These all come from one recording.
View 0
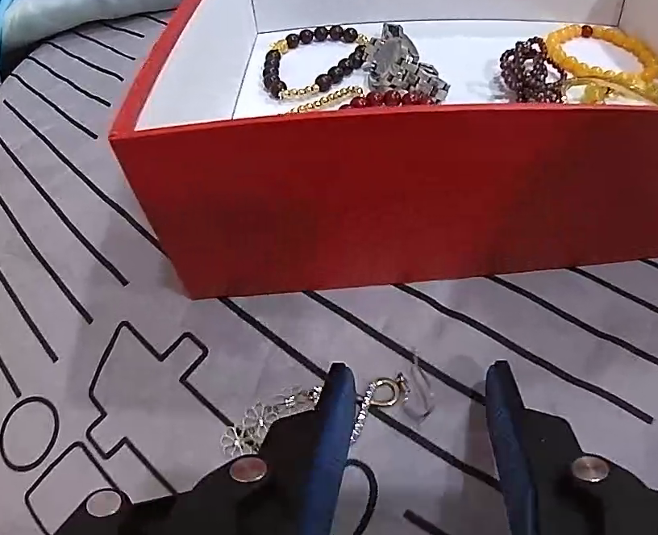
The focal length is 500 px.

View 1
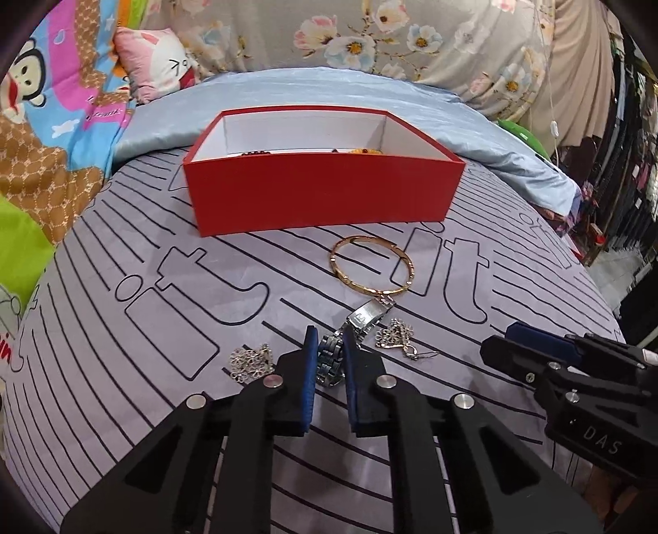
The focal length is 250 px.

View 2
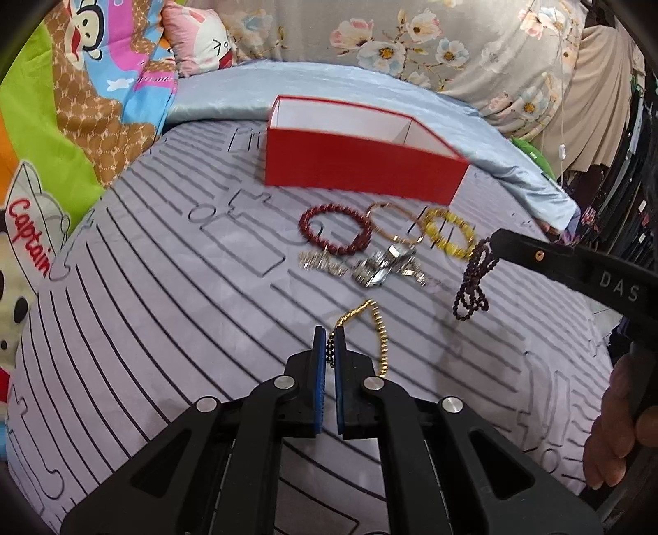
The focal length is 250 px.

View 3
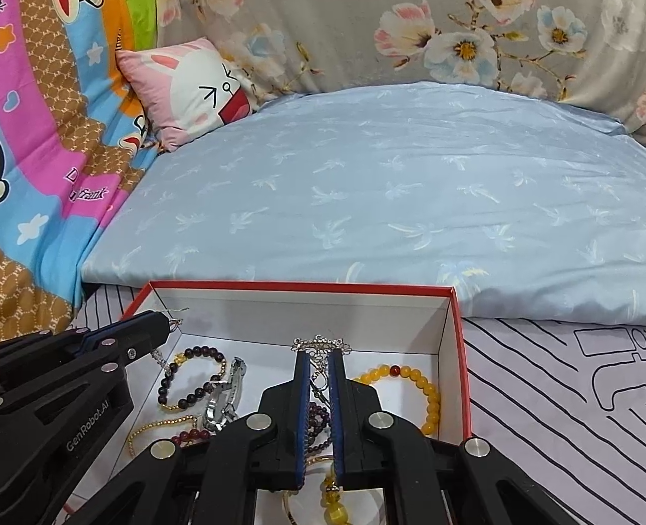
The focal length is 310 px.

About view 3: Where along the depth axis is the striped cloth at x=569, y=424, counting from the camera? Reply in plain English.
Its depth is about 136 mm.

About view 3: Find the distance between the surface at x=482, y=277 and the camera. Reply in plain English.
About 212 mm from the camera.

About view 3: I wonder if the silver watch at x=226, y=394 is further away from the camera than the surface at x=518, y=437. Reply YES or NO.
YES

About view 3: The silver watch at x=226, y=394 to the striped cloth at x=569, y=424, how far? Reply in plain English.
About 242 mm apart.

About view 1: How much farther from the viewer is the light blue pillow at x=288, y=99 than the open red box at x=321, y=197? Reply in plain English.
Depth difference is 255 mm.

